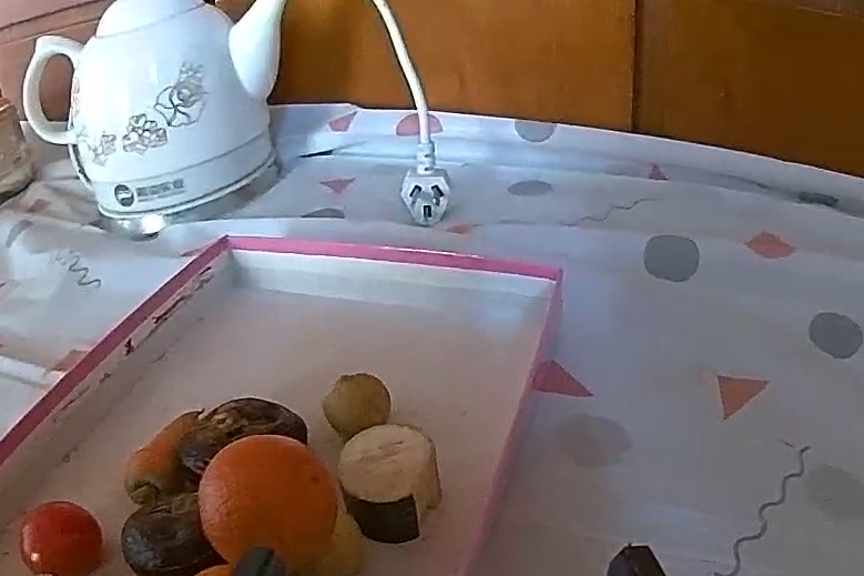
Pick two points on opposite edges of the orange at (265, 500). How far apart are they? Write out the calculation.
Real size ≈ 3.8 cm
Opposite edges: (199, 489), (337, 512)
Size in pixels = √((337 − 199)² + (512 − 489)²) = 140 px
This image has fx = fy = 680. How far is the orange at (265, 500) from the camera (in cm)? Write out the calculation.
Depth = focal length × real size ÷ size in pixels = 680 × 3.8 ÷ 140 = 18.5 cm
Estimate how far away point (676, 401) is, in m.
0.281
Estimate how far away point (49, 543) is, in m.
0.197
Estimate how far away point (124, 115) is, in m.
0.396
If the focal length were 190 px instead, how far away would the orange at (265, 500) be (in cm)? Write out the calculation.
Depth = focal length × real size ÷ size in pixels = 190 × 3.8 ÷ 140 = 5.2 cm
